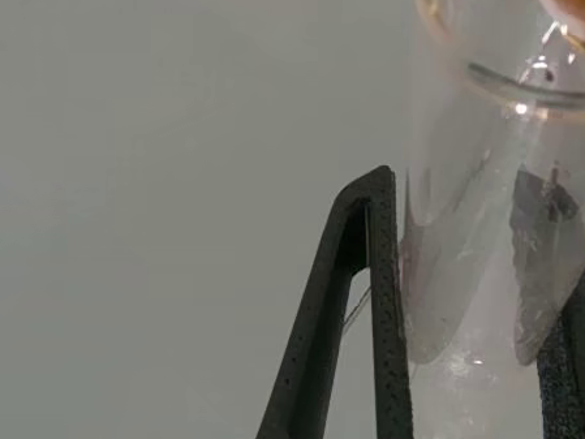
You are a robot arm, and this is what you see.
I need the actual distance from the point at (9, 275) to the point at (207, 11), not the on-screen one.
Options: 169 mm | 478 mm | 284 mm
169 mm
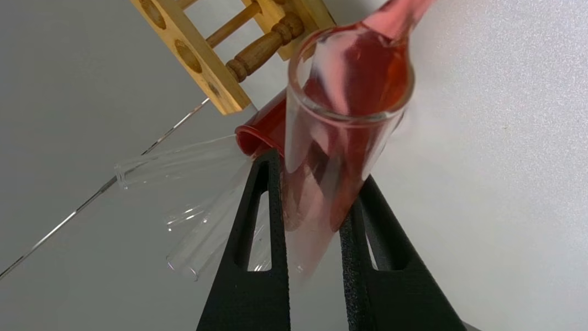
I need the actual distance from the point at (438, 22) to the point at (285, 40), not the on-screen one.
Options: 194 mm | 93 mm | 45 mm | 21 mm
93 mm
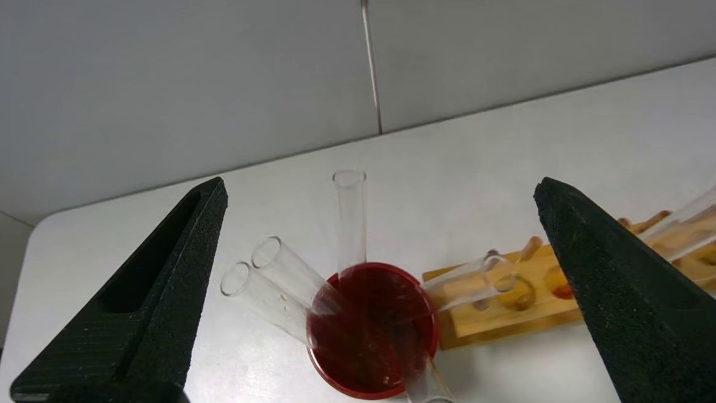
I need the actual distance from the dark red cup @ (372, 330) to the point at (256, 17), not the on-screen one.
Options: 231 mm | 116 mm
231 mm
